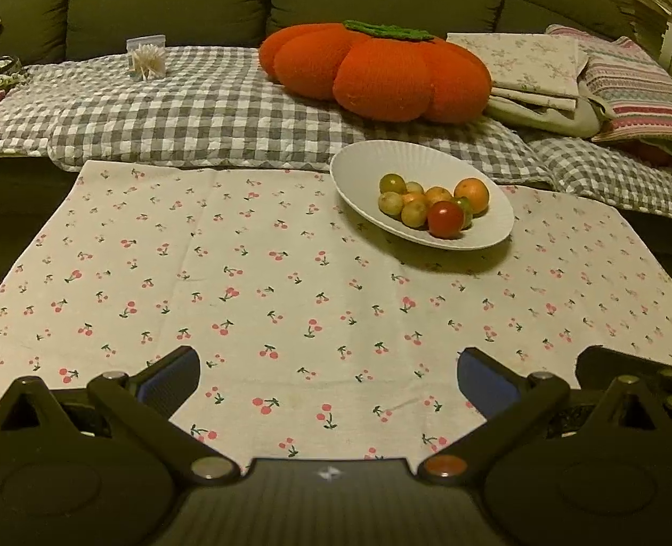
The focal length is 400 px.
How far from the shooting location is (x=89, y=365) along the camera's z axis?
0.804ft

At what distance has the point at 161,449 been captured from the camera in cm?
6.5

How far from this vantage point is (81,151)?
1.400ft

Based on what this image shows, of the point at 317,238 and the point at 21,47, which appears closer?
the point at 317,238

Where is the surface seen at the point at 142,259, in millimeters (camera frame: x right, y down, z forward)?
(-177, -11, 333)

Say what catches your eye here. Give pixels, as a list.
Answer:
- fruits (432, 206)

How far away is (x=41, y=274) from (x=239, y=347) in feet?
0.692

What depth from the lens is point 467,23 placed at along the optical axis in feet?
2.628

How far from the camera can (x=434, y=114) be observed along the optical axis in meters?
0.487

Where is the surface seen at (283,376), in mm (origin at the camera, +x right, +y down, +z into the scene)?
(-36, 72, 269)

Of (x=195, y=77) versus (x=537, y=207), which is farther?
(x=195, y=77)

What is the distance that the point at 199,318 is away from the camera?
0.972ft

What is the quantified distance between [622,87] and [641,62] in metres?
0.155

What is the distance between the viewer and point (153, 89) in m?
0.488

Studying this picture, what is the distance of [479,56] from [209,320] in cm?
73.1

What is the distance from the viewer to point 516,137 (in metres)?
0.596

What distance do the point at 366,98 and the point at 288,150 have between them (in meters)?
0.116

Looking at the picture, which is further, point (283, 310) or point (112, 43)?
point (112, 43)
